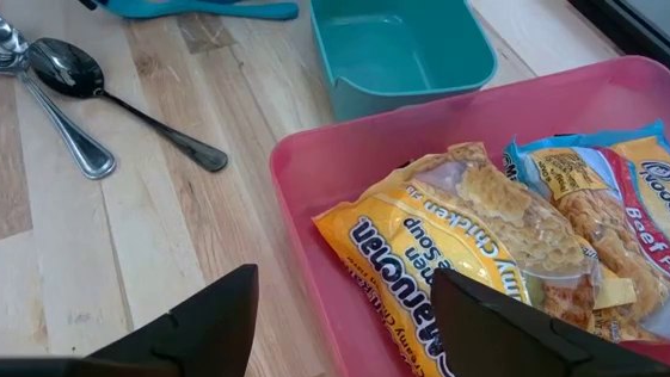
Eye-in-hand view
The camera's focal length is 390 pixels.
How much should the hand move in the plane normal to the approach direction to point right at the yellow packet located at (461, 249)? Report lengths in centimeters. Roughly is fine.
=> Go 7 centimeters to the right and 3 centimeters down.
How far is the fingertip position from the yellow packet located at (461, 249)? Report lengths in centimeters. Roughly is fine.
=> 11 centimeters away.
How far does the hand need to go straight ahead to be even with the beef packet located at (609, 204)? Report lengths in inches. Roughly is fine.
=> It's 4 inches.
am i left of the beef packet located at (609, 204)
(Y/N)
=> Y
